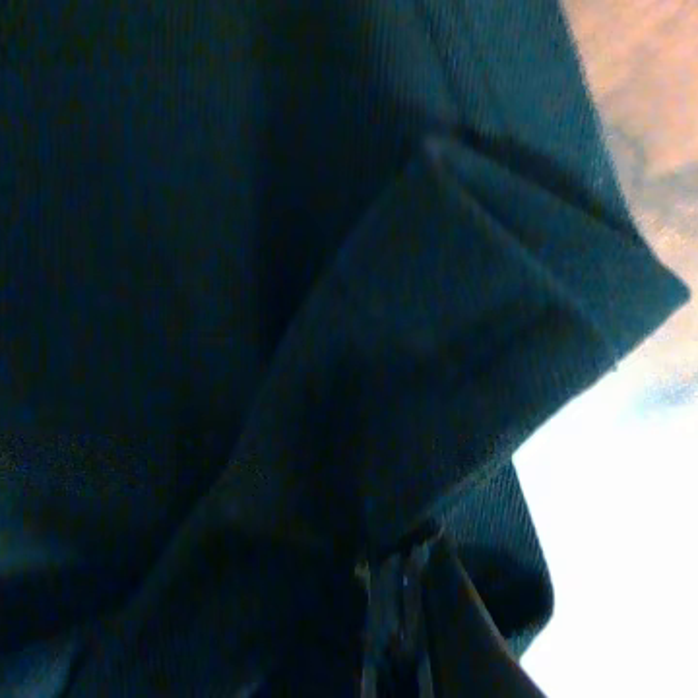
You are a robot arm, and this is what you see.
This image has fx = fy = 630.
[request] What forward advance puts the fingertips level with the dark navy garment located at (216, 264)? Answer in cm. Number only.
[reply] 1.7
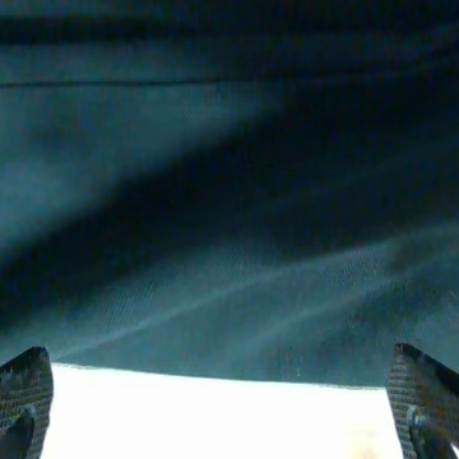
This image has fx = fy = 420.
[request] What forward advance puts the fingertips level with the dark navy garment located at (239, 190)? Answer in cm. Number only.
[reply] 5.5
